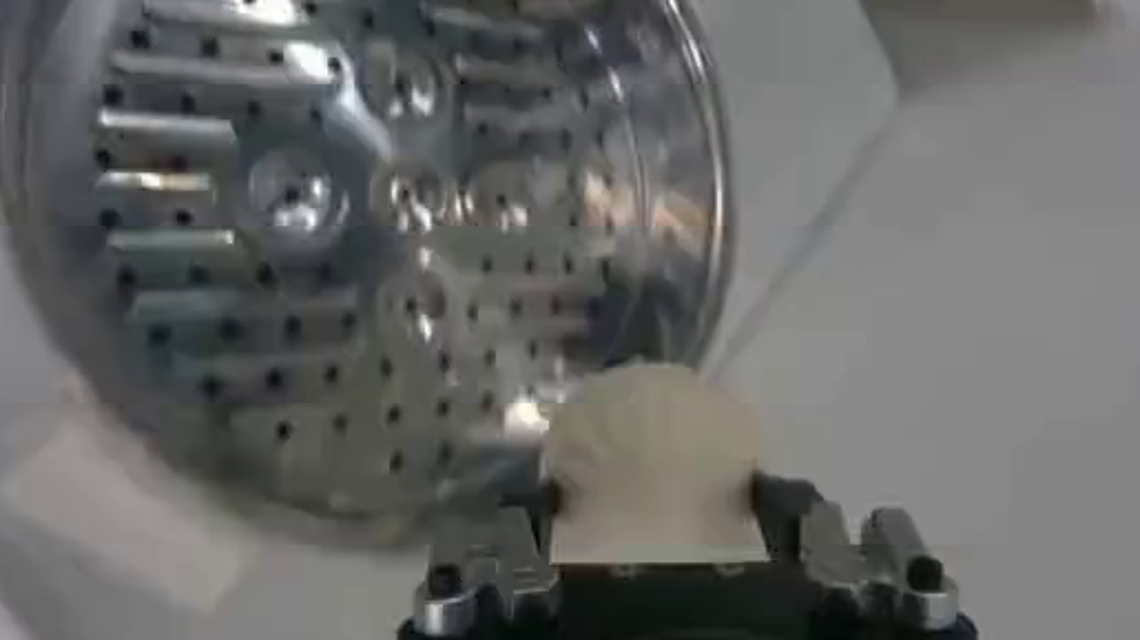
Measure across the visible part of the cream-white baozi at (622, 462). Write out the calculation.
True size ≈ 6.1 cm
Endpoints: (545, 462), (758, 462)
Size in pixels = 758 - 545 = 213 px
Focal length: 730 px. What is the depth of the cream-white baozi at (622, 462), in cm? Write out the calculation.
Distance from the camera = focal length · true size / size in pixels = 730 · 6.1 / 213 = 20.9 cm
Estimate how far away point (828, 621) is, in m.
0.126
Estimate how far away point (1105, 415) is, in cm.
40.7
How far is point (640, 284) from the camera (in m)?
0.393
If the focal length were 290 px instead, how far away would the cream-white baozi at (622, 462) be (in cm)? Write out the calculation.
Distance from the camera = focal length · true size / size in pixels = 290 · 6.1 / 213 = 8.3 cm
